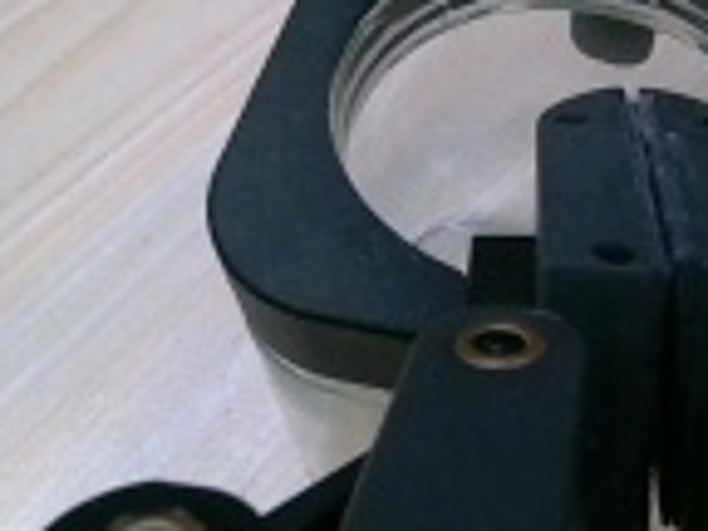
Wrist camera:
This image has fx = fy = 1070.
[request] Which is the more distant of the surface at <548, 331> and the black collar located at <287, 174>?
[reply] The black collar located at <287, 174>
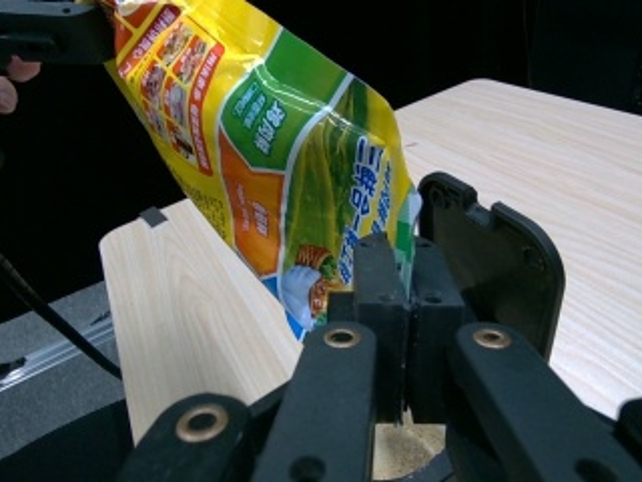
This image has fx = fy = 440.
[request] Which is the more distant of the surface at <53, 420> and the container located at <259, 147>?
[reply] The surface at <53, 420>
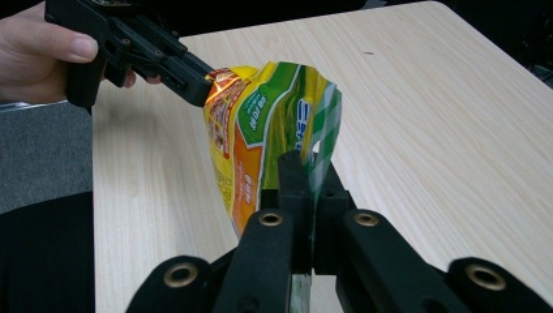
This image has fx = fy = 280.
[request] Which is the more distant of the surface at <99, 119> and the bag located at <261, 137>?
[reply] The surface at <99, 119>
